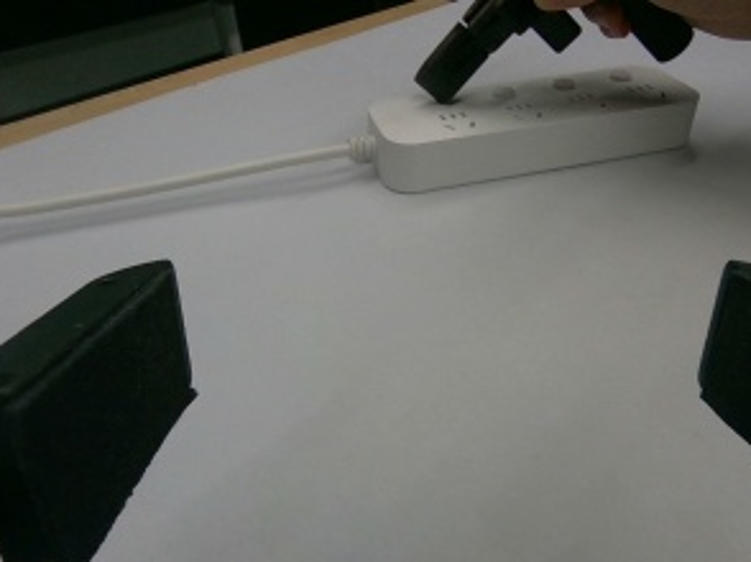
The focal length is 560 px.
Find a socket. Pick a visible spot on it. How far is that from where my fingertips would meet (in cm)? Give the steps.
Where the fingertips would meet: at (453, 316), depth ≈ 11.2 cm
Socket: at (517, 129), depth ≈ 31.3 cm
Ahead = object depth - fingertip depth = 31.3 - 11.2 = 20.1 cm
Right of the fingertips ≈ 5.4 cm
Down from the fingertips ≈ -10.3 cm
Total distance = sqrt(ahead^2 + right^2 + down^2) = sqrt(20.1^2 + 5.4^2 + (-10.3)^2) = 23.2 cm
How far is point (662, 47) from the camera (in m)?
0.313
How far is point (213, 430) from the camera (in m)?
0.204
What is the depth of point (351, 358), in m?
0.228
